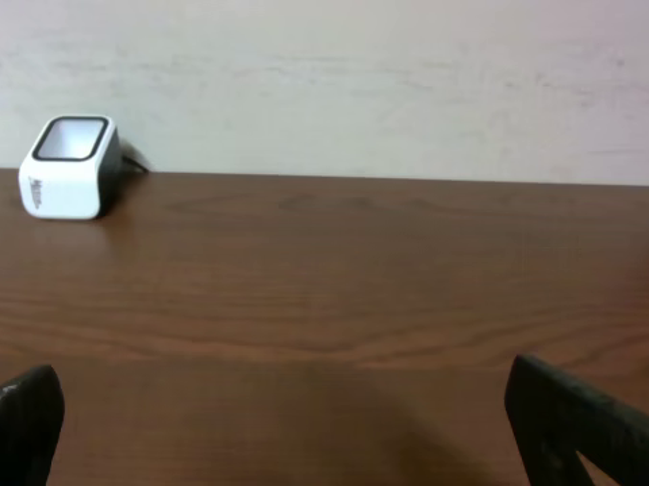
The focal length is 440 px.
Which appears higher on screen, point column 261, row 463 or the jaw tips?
The jaw tips are higher in the photo.
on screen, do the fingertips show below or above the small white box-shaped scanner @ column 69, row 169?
The fingertips appear below the small white box-shaped scanner @ column 69, row 169 in the image.
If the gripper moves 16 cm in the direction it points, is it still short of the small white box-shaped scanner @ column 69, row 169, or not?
yes
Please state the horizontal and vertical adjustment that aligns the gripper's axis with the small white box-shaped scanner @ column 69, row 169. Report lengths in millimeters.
The gripper should go 221 mm to the left and 52 mm down.
